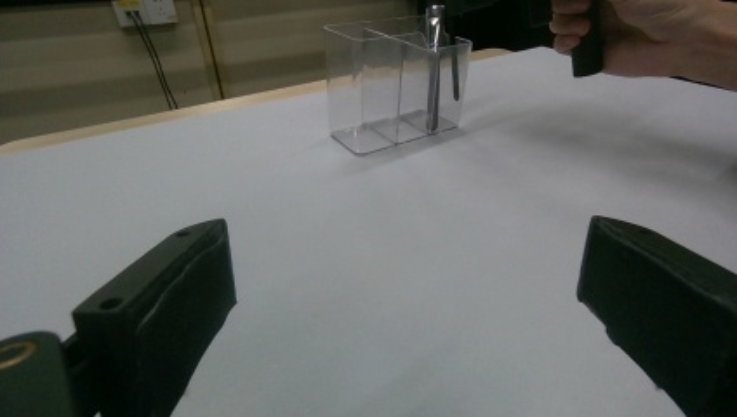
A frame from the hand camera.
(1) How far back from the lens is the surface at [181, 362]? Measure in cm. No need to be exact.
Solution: 7 centimetres from the camera.
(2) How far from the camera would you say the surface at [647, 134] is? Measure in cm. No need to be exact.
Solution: Depth: 39 centimetres.
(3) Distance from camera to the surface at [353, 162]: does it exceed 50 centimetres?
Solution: No.
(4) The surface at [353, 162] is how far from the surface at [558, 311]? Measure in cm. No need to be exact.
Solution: That's roughly 20 centimetres.
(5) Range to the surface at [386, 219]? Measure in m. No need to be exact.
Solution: About 0.27 metres.
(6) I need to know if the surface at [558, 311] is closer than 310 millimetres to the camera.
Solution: Yes.
